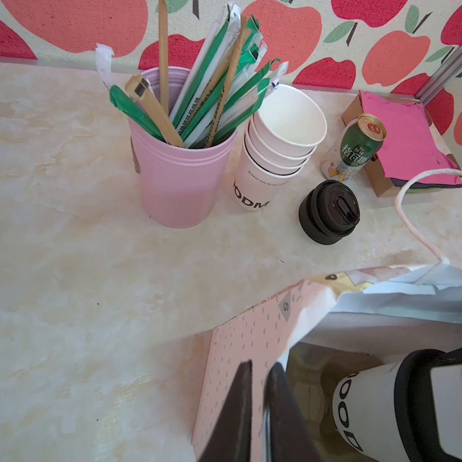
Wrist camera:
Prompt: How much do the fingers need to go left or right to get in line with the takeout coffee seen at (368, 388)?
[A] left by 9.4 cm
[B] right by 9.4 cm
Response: [B]

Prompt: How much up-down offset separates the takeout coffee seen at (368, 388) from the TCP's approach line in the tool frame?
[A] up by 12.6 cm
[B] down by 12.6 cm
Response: [B]

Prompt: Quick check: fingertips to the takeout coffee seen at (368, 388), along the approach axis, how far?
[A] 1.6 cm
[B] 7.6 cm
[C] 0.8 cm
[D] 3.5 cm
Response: [B]

